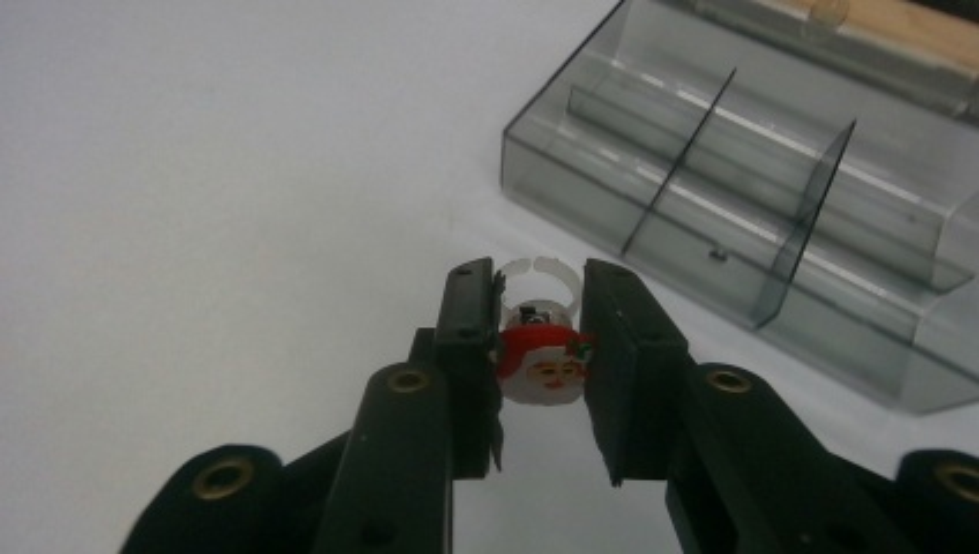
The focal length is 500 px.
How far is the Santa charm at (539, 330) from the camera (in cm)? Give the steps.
Physical span ≈ 1.3 cm
Endpoints: (503, 329), (577, 333)
Apparent span = √((577 − 503)² + (333 − 329)²) = 74 px
Distance = focal length × physical span ÷ apparent span = 500 × 1.3 ÷ 74 = 8.8 cm
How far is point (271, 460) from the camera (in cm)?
6.1
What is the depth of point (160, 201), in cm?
22.5
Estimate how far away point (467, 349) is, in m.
0.07
